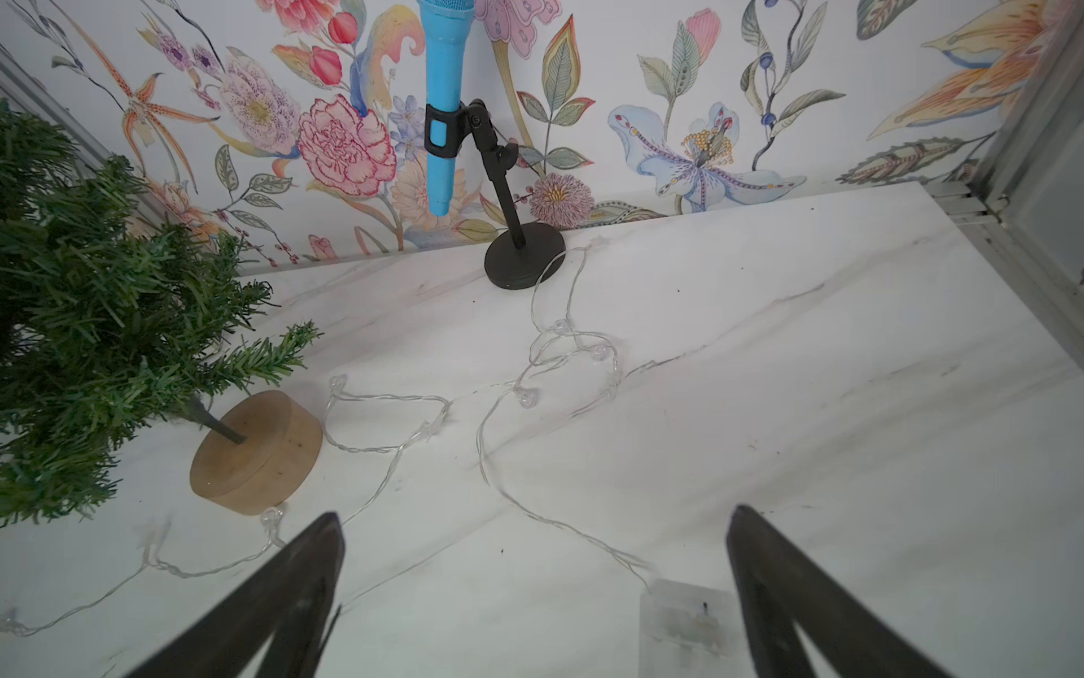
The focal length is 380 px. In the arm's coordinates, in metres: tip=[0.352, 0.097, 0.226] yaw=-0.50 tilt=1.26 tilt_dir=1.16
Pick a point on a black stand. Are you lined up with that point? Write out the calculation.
Black stand: pixel (528, 246)
Spot straight below the gripper: (621, 654)
Error right in the image ≈ -0.055 m
Error up in the image ≈ 0.388 m
Image right, in the arm's axes = (cos(yaw), sin(yaw)) = (cos(-0.50), sin(-0.50)) = (0.878, -0.479)
Image up, in the arm's axes = (-sin(yaw), cos(yaw)) = (0.479, 0.878)
Move = error right × image right + error up × image up = -0.055 × (0.878, -0.479) + 0.388 × (0.479, 0.878) = (0.138, 0.367) m
Target = tip + move = (0.352, 0.097) + (0.138, 0.367) = (0.490, 0.464) m
Length of the move = √(0.138² + 0.367²) = 0.392 m
Lined up (within 0.02 m)? 0.392 ≥ 0.02, so no
